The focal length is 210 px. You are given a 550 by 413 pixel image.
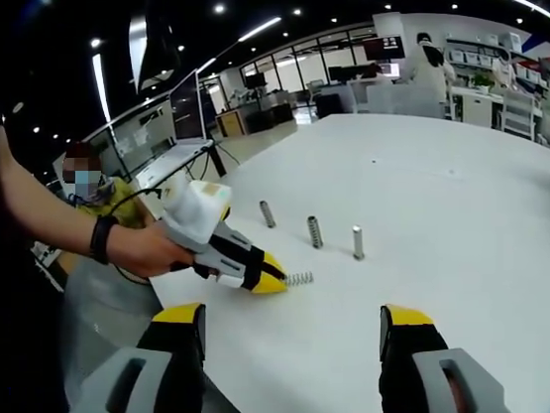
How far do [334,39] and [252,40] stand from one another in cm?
228.4

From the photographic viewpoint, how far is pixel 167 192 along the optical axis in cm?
19.6

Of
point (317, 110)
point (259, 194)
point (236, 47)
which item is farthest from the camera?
point (236, 47)

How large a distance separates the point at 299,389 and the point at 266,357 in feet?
0.196

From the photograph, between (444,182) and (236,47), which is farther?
(236,47)

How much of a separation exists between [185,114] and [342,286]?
72.3cm

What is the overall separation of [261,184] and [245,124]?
4661 millimetres

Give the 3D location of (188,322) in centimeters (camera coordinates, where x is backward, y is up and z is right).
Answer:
(-7.1, -4.6, -3.6)

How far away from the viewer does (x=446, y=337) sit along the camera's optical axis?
0.468 feet

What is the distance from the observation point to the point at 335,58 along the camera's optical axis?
4684 mm

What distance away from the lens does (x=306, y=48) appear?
15.398 feet

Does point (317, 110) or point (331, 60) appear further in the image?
point (331, 60)

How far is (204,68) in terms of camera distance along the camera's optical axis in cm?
496.0

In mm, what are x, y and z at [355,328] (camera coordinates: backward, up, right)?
(-205, -143, 93)

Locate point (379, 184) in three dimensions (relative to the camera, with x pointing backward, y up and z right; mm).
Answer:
(-431, 53, 233)

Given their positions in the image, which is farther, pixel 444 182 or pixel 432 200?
pixel 444 182

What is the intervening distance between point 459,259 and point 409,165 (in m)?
0.318

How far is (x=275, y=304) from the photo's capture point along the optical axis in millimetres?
270

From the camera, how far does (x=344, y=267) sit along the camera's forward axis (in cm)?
28.5

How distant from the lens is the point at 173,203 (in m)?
0.191

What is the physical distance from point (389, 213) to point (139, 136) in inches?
252.12

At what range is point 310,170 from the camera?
586 mm

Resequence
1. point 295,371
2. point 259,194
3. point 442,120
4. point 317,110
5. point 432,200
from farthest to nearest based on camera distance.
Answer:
point 317,110 → point 442,120 → point 259,194 → point 432,200 → point 295,371
